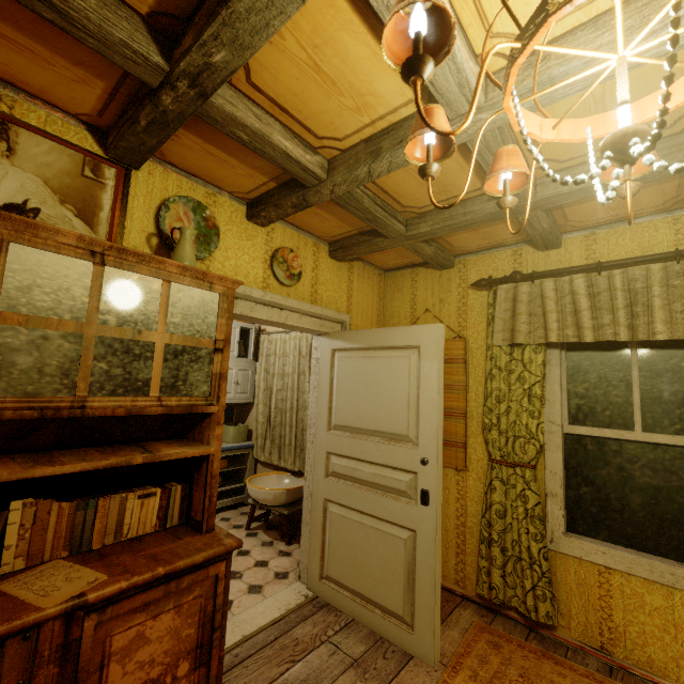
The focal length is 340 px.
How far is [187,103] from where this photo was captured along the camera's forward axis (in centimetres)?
140

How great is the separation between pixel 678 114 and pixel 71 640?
10.1 feet

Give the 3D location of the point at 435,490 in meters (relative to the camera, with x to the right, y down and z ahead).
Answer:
(0.59, 0.94, 2.17)

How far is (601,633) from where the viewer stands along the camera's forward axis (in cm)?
222

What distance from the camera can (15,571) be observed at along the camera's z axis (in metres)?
1.25

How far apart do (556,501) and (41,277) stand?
126 inches

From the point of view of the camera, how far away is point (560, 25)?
115 centimetres

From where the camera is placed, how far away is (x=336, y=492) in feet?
8.80

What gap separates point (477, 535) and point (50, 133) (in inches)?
147

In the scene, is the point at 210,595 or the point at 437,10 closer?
the point at 437,10

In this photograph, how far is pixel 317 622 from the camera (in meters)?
2.43

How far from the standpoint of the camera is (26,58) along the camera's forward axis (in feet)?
4.49

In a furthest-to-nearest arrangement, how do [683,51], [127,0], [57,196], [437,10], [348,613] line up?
[348,613] > [57,196] > [683,51] > [127,0] > [437,10]

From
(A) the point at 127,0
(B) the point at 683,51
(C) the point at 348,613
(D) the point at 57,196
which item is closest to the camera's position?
(A) the point at 127,0

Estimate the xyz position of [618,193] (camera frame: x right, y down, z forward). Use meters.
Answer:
(0.89, -0.47, 1.10)

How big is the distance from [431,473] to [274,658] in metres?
1.48

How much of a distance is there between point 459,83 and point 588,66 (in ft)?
1.37

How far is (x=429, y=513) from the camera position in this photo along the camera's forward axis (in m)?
2.18

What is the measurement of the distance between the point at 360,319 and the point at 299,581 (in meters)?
2.35

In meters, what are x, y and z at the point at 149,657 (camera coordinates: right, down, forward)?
(-0.73, 1.19, 1.29)

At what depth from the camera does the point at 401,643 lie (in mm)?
2191

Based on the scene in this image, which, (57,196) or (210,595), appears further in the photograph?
(57,196)

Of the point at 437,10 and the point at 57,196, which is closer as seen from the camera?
the point at 437,10
